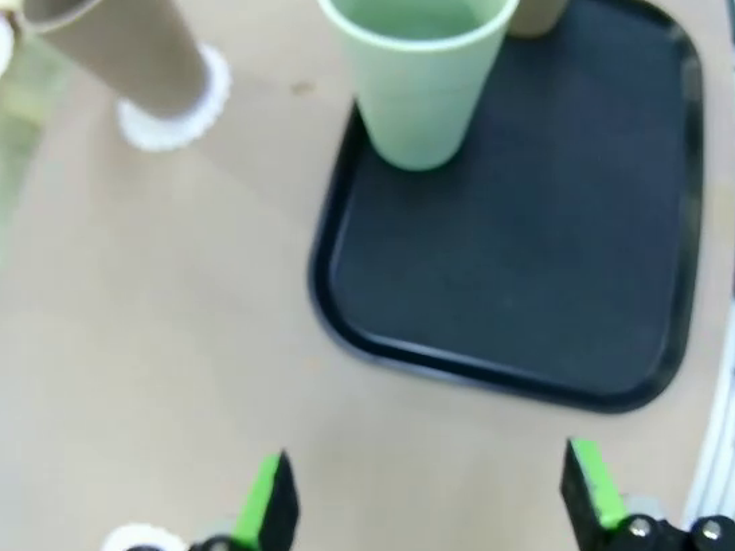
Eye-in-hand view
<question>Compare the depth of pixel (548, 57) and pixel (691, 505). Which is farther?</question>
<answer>Pixel (691, 505)</answer>
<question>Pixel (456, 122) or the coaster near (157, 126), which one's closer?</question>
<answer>Pixel (456, 122)</answer>
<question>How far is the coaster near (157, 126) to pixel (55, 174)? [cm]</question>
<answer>11 cm</answer>
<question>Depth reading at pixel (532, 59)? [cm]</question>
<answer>33 cm</answer>
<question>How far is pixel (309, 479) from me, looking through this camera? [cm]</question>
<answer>31 cm</answer>
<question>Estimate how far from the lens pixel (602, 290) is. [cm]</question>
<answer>31 cm</answer>
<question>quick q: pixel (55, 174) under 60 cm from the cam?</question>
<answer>Yes</answer>
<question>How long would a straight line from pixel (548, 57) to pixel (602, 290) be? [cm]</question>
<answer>18 cm</answer>
